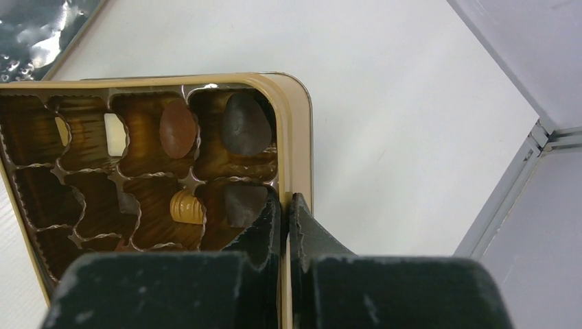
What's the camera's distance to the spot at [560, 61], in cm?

That's 42.8 cm.

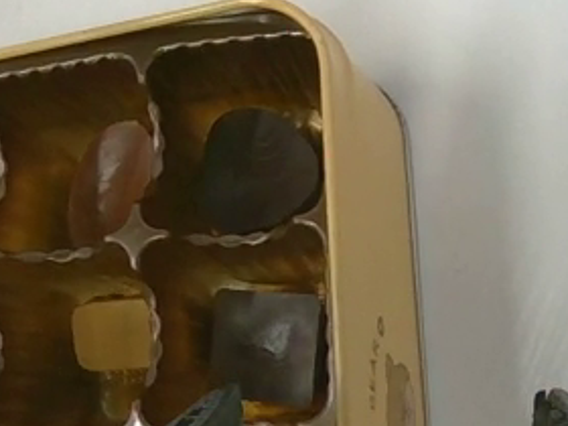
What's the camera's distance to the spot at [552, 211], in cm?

That's 21.5 cm.

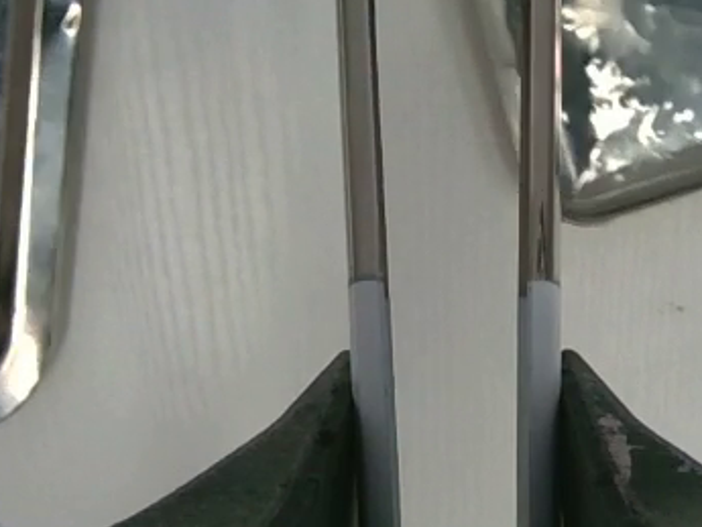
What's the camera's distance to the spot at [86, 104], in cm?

That's 24.8 cm.

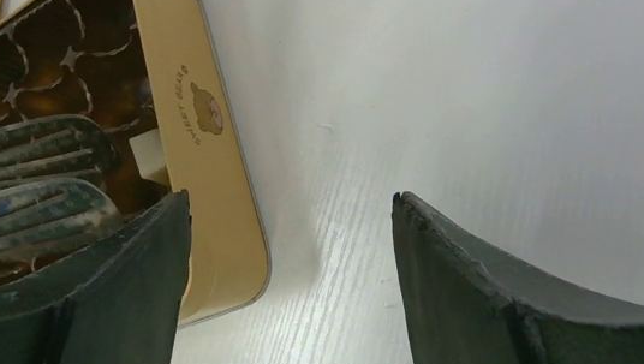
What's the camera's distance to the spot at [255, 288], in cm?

That's 24.1 cm.

